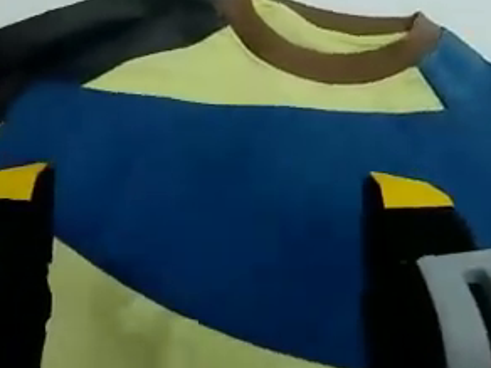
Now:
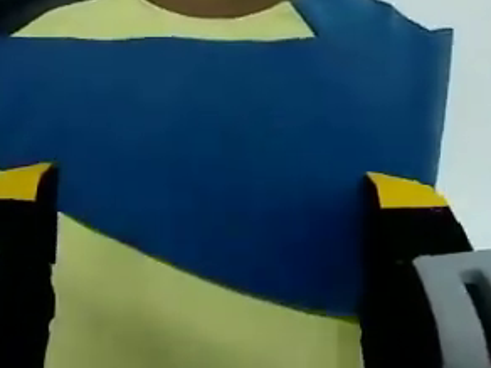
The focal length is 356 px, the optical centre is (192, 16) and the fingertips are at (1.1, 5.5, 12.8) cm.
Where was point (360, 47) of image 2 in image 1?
[484, 122]
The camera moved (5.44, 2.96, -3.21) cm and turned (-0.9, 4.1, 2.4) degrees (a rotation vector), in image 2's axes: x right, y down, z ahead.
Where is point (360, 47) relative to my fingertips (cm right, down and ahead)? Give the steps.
Same point in image 1: (484, 122)
Lens distortion: too large to triangulate
Depth by eye ≈ 18.0 cm
Right of the camera ≈ 9.3 cm
Down from the camera ≈ 1.8 cm
Offset = (right, down, depth) − fingertips = (9.3, 1.8, 18.0) − (1.1, 5.5, 12.8) = (8.2, -3.7, 5.2) cm
Between the fingers? no
